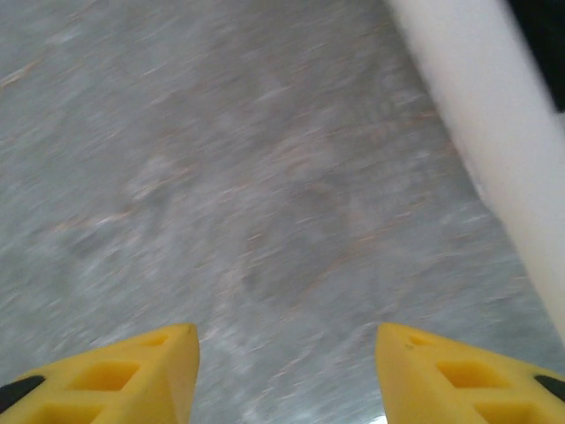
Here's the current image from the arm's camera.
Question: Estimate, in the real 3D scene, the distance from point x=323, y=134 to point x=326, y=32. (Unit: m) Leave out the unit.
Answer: 0.046

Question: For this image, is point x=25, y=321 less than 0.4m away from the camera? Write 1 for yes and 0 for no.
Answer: 1

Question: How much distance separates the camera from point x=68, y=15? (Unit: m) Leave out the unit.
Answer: 0.166

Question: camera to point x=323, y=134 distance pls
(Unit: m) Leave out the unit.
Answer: 0.158

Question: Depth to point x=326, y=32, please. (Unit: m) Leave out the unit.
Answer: 0.156

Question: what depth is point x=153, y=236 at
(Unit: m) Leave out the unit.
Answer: 0.168

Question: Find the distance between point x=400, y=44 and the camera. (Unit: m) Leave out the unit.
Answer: 0.153

